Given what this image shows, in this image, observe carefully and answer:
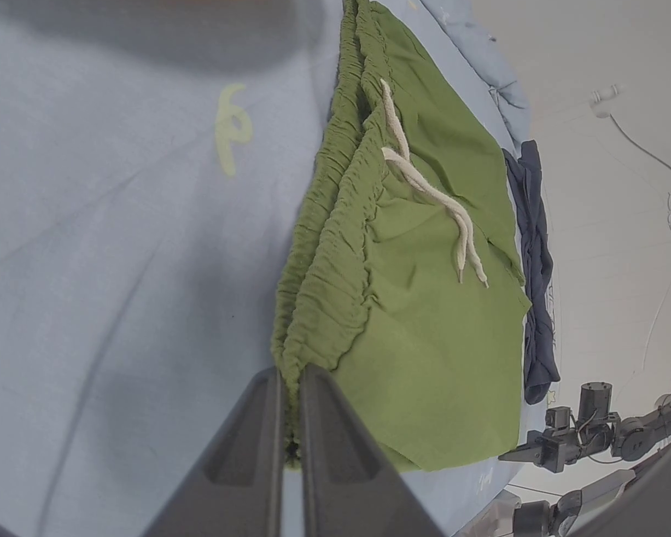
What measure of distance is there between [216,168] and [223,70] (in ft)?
0.189

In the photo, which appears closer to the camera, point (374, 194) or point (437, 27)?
point (374, 194)

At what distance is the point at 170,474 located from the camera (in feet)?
0.290

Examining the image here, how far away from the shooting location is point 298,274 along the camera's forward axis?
0.120 meters

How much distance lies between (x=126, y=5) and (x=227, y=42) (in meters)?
0.059

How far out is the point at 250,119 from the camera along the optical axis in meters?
0.128

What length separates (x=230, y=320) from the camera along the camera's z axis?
114mm

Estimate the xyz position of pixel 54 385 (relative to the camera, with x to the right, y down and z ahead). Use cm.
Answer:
(-9.0, 4.3, 6.4)

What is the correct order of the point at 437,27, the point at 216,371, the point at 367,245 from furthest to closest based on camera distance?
the point at 437,27, the point at 367,245, the point at 216,371

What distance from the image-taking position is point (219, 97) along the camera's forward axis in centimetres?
11.5

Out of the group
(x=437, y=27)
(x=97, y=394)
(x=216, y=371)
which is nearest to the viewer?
(x=97, y=394)

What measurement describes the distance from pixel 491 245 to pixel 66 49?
0.390m

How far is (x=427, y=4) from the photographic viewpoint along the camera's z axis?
0.459 m

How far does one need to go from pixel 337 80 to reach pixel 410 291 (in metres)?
0.155

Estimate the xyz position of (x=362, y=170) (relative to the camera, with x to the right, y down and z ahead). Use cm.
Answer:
(1.5, -5.1, 14.5)

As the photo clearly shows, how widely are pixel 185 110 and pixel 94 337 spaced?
10.1cm

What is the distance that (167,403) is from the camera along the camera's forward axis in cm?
9.2

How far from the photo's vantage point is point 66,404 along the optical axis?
6.5cm

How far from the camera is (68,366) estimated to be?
0.222 ft

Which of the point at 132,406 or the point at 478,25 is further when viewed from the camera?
the point at 478,25

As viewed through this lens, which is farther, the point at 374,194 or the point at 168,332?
the point at 374,194

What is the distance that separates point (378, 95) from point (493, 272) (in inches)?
9.05

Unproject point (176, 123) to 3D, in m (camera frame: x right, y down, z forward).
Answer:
(-0.068, -0.062, 0.100)
